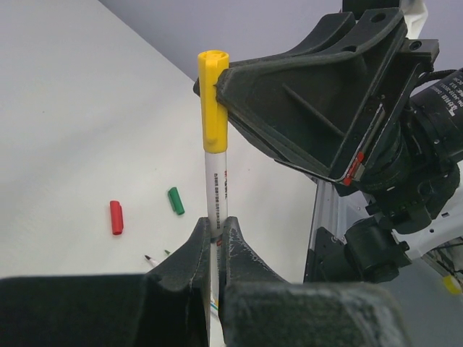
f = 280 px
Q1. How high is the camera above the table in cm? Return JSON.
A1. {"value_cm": 31.2}

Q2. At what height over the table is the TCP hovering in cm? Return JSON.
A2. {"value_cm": 20.5}

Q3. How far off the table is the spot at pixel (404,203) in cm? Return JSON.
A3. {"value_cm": 23.4}

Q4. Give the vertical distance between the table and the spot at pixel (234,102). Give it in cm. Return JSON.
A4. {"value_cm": 26.2}

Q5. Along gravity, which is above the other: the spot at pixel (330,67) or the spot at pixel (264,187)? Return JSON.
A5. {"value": "spot at pixel (330,67)"}

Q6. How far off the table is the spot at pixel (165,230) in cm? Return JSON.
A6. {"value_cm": 0.0}

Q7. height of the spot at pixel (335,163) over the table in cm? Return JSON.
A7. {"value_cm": 25.6}

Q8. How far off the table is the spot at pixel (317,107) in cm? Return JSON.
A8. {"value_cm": 27.1}

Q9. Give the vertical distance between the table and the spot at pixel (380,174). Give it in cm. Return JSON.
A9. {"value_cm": 24.6}

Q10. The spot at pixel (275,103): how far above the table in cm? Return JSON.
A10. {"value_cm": 26.6}

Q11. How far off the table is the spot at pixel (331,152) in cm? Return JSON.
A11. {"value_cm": 25.8}

